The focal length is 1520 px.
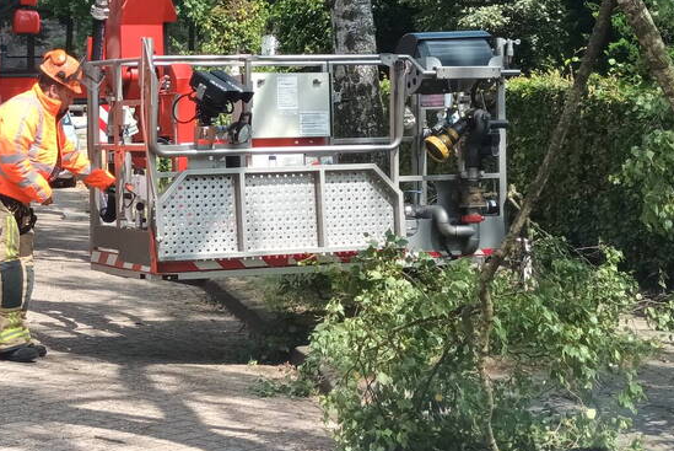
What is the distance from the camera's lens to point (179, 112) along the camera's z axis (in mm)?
10130

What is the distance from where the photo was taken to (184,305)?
11361 mm

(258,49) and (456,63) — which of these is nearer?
(456,63)

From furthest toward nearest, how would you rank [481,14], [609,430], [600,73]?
[481,14], [600,73], [609,430]

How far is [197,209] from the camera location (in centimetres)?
815

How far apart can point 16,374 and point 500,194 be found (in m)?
2.93

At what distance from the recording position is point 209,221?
8165mm

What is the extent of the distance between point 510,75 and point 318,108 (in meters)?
1.12

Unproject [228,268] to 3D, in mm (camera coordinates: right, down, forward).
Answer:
(-584, 232, 8221)

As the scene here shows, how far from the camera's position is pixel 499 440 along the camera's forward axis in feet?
20.5

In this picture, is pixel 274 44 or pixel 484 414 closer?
pixel 484 414

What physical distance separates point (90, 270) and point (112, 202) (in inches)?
161

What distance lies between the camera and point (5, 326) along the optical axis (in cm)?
853

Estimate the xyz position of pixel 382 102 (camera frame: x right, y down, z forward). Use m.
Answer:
(0.36, -0.97, 12.03)

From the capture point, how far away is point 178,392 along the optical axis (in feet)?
25.6

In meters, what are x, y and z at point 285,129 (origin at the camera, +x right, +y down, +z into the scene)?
(-0.29, -0.54, 8.61)

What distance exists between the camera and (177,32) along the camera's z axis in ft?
120

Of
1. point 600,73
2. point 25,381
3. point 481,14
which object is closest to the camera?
point 25,381

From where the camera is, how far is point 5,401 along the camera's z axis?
24.4 ft

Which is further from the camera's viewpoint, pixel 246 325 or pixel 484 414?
pixel 246 325

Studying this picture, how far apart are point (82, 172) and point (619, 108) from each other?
4.07m

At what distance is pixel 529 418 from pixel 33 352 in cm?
344

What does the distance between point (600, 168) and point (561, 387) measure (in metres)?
4.90
